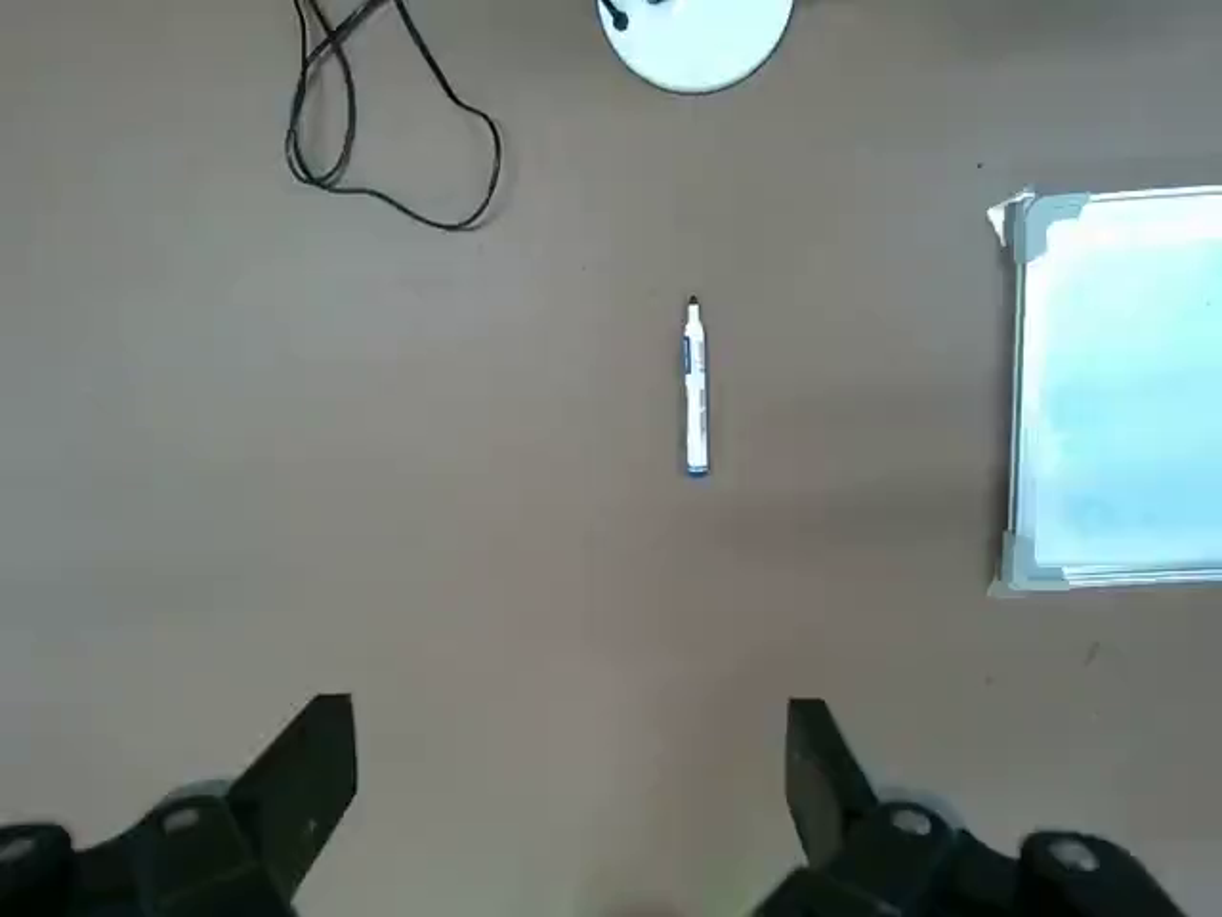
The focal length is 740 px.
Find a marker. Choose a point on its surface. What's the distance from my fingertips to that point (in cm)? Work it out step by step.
Where the fingertips would meet: at (575, 709), depth ~ 15.6 cm
Marker: at (694, 333), depth ~ 56.0 cm
Forward = object depth - fingertip depth = 56.0 - 15.6 = 40.4 cm
Right of the fingertips ~ 6.8 cm
Down from the fingertips ~ -15.3 cm
Total distance = sqrt(forward**2 + right**2 + down**2) = sqrt(40.4**2 + 6.8**2 + (-15.3)**2) = 43.7 cm
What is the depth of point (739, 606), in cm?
59.9
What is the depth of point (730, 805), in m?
0.627
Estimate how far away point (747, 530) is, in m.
0.588
